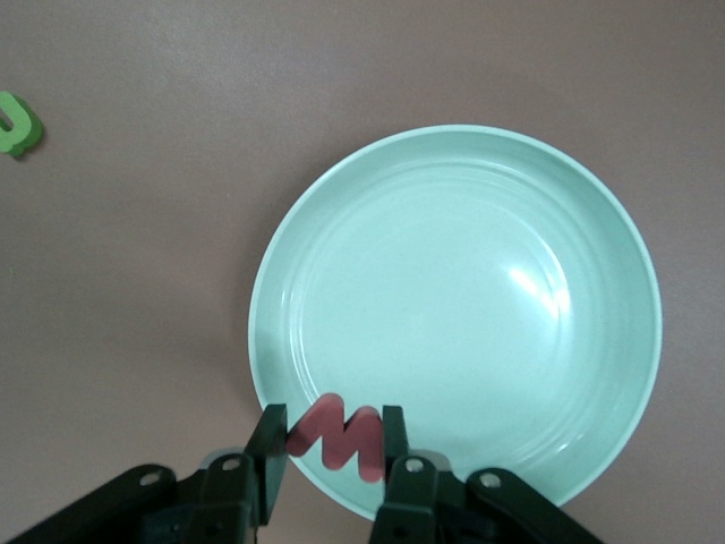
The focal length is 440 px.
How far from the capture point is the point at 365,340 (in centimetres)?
22.6

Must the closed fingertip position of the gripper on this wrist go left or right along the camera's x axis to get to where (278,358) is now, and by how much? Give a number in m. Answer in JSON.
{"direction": "left", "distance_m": 0.032}

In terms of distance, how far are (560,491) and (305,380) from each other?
0.140m

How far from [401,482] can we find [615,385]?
0.527 ft

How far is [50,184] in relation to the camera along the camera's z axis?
0.224 m

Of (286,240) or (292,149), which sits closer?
(286,240)

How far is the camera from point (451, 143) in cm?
20.6

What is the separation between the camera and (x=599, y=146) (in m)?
0.229

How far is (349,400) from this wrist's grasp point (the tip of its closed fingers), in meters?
0.064

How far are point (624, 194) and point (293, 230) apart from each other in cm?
17.4

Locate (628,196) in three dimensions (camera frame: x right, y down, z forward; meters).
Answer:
(0.140, -0.041, 0.231)

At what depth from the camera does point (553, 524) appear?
9.4 cm

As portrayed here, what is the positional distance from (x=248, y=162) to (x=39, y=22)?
0.125 m

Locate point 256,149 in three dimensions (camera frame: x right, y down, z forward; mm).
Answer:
(-56, -64, 225)

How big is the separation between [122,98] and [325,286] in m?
0.142

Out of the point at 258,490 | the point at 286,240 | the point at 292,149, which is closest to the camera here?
the point at 258,490

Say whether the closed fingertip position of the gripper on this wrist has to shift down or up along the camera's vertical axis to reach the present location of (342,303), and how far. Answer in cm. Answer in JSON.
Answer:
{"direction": "up", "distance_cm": 4.5}

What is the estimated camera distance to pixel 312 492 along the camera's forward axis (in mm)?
238

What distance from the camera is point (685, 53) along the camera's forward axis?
0.227 metres

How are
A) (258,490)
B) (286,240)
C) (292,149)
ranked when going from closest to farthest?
(258,490)
(286,240)
(292,149)

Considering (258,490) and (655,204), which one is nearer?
(258,490)

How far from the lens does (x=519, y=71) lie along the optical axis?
0.740 feet

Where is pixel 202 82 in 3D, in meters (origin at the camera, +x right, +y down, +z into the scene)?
(-0.083, -0.098, 0.222)

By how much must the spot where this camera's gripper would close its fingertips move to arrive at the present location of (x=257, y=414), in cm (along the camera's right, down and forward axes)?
(-4.7, 1.6, 7.1)

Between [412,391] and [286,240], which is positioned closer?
[286,240]

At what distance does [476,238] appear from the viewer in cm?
22.4
